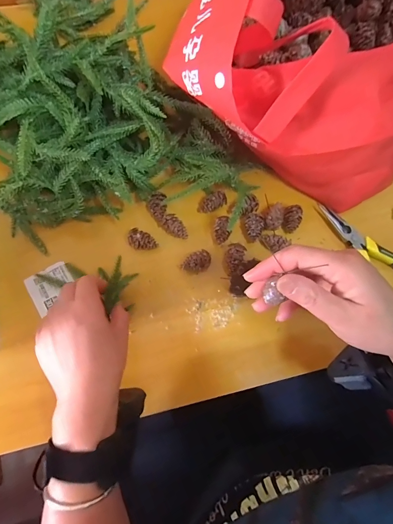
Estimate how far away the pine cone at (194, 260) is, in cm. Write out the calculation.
Edge pixels: (182, 262), (211, 262)
Physical size ≈ 3.4 cm
Size in the image = 211 - 182 = 29 px
Focal length ≈ 330 px
Distance from the camera = focal length * physical size / size in the image = 330 * 3.4 / 29 = 38.7 cm
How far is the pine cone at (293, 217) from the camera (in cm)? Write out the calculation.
Edge pixels: (294, 204), (289, 233)
Physical size ≈ 3.7 cm
Size in the image = sqrt((294 - 289)^2 + (233 - 204)^2) = 29 px
Distance from the camera = focal length * physical size / size in the image = 330 * 3.7 / 29 = 42.1 cm
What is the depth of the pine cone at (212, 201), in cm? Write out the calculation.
Edge pixels: (197, 210), (225, 194)
Physical size ≈ 4.0 cm
Size in the image = sqrt((225 - 197)^2 + (210 - 194)^2) = 32 px
Distance from the camera = focal length * physical size / size in the image = 330 * 4.0 / 32 = 41.2 cm
